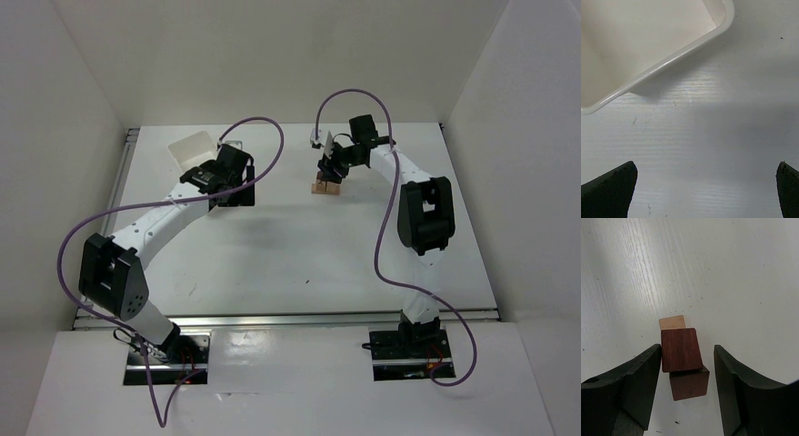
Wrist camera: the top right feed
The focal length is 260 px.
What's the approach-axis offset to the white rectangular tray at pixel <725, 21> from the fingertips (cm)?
Around 9.5 centimetres
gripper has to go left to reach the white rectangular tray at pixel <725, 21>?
Nope
